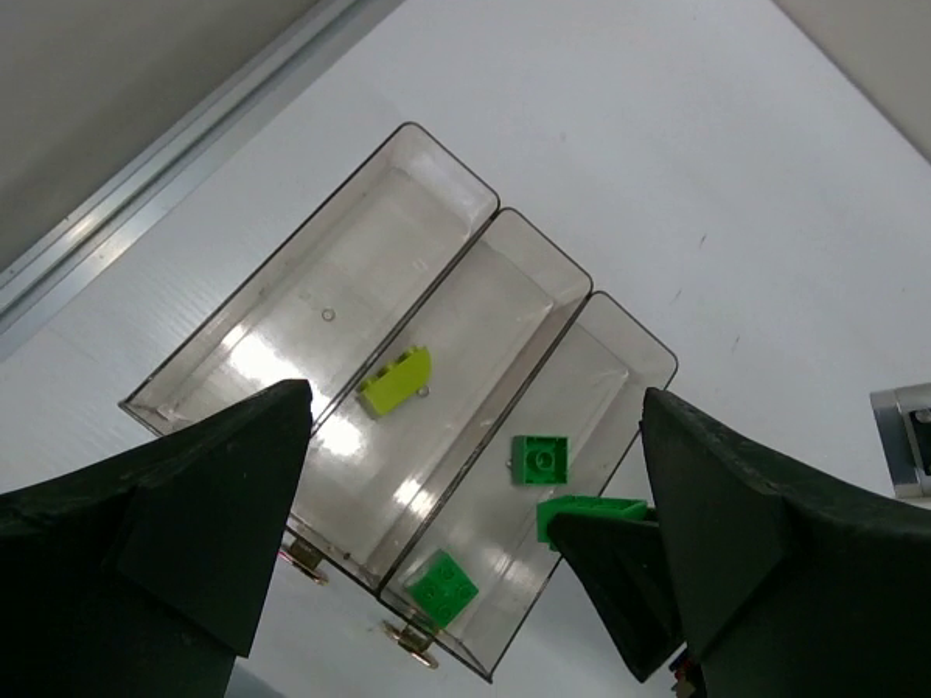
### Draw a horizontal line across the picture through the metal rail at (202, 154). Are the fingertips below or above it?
below

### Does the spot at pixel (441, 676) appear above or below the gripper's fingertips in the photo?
below

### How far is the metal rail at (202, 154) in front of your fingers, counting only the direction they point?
9.9 in

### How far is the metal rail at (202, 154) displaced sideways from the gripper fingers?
left 7.3 in

